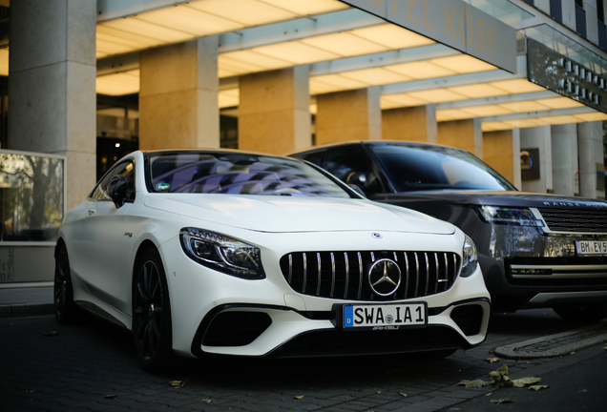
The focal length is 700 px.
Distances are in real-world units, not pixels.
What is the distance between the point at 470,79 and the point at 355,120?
13.3 ft

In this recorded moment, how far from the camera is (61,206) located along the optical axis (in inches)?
445

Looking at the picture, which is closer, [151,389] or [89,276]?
[151,389]

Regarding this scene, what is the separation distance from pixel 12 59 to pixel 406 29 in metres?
8.14

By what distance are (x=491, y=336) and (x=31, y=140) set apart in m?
10.3

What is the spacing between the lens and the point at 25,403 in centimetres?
371

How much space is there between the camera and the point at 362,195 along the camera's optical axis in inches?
222

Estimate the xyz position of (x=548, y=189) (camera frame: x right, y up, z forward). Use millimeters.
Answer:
(14273, 974, 40812)

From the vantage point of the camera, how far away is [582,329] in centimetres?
618

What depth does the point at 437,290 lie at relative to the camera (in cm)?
415

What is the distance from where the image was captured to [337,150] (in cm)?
796

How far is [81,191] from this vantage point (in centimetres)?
1288

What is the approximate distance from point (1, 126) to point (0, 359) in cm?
1772

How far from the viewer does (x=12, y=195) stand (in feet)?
35.6

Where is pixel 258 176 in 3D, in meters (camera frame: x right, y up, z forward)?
(-0.35, 0.22, 5.37)

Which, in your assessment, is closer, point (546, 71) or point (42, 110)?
point (42, 110)

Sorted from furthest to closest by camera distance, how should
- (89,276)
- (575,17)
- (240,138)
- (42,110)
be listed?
1. (575,17)
2. (240,138)
3. (42,110)
4. (89,276)

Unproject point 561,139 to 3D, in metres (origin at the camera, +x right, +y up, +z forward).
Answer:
(16.62, 4.27, 45.06)

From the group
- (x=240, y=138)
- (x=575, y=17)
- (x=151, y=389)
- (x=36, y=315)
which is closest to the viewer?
(x=151, y=389)

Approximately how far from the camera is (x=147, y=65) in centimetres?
1833

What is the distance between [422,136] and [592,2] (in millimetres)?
12375

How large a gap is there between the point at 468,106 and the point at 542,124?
5.80m

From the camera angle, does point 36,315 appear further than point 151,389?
Yes
